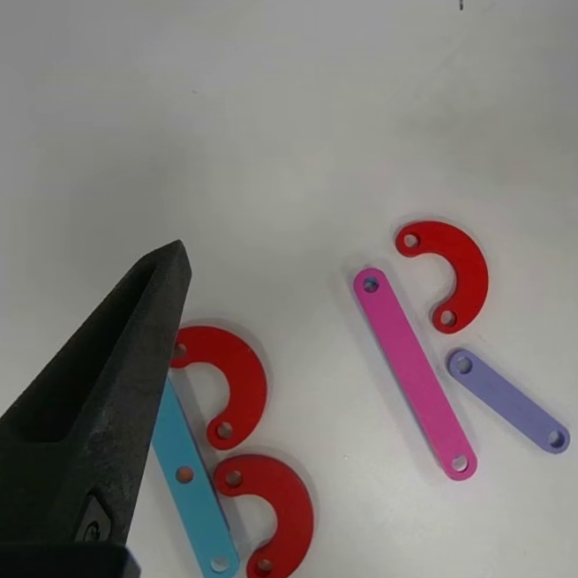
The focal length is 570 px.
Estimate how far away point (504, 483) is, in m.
0.335
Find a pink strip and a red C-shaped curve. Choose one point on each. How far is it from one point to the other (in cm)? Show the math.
Pink strip: pixel (412, 370), depth ~ 32.3 cm
Red C-shaped curve: pixel (428, 237), depth ~ 34.2 cm
Gap in the image plane ~ 7.7 cm
Depth gap = 34.2 - 32.3 = 1.9 cm
Total distance = sqrt(gap in the image plane**2 + depth gap**2) = sqrt(7.7**2 + 1.9**2) = 7.9 cm
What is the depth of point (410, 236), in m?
0.345
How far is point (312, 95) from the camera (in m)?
0.347
